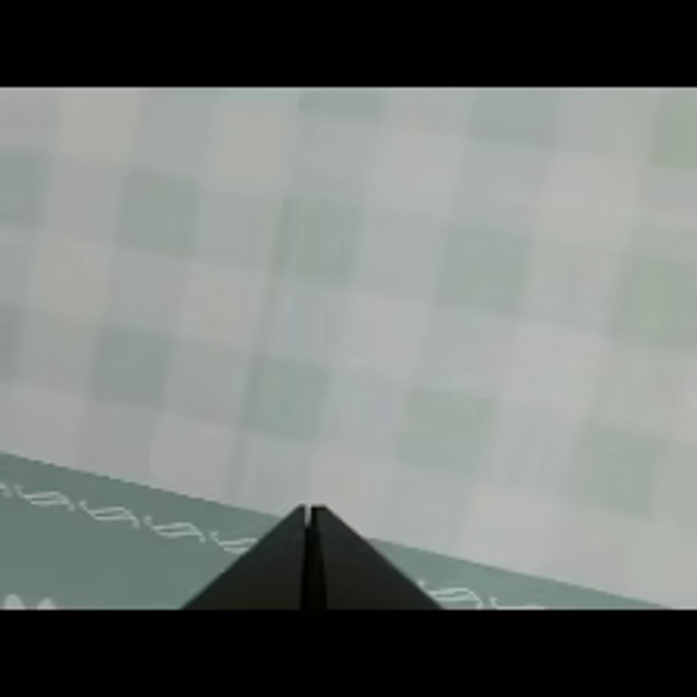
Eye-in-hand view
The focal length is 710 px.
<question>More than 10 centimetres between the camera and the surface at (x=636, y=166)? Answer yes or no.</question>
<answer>Yes.</answer>
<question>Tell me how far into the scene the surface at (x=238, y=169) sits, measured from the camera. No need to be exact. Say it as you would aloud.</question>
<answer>Thirty-five centimetres.</answer>
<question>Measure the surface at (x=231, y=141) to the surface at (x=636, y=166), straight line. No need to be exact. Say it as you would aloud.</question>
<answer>Nineteen centimetres.</answer>
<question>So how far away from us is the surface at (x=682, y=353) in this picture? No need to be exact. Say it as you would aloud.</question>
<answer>Thirty-three centimetres.</answer>
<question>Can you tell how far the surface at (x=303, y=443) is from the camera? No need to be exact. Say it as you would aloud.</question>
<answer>Thirty-six centimetres.</answer>
